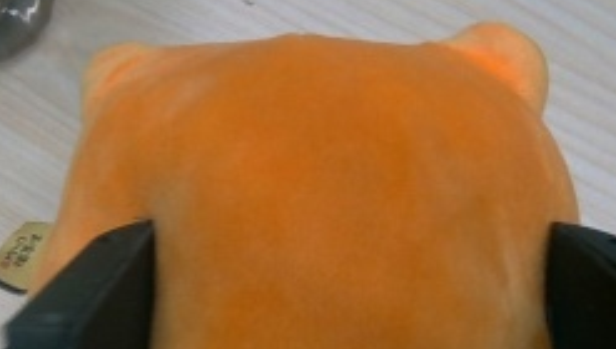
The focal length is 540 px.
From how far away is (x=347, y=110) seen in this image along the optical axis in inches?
3.85

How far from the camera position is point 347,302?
0.08m

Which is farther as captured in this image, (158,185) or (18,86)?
(18,86)

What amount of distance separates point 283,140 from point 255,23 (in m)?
0.13

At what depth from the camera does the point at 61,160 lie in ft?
0.61

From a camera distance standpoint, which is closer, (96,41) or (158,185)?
(158,185)

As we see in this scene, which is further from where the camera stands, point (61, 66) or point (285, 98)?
point (61, 66)

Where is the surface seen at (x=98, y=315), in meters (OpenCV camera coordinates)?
(-0.026, 0.018, 0.067)

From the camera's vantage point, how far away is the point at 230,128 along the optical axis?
0.314 feet

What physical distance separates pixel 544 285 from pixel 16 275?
150 mm

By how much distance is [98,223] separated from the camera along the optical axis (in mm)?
100

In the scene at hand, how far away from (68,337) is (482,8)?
211mm

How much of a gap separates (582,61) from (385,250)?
17.7cm

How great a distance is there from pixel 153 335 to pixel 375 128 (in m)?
0.05

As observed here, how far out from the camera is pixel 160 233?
3.61 inches

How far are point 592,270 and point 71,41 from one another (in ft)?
0.62

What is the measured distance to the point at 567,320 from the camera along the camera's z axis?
0.09 metres

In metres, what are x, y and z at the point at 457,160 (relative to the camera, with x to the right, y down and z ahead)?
(0.027, -0.002, 0.097)

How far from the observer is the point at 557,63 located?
0.725 feet

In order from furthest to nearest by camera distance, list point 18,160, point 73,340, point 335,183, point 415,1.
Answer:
point 415,1
point 18,160
point 335,183
point 73,340

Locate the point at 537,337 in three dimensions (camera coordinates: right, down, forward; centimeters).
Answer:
(3.9, 2.8, 9.1)

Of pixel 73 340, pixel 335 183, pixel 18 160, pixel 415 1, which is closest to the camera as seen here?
pixel 73 340

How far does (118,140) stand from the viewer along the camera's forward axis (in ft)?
0.35
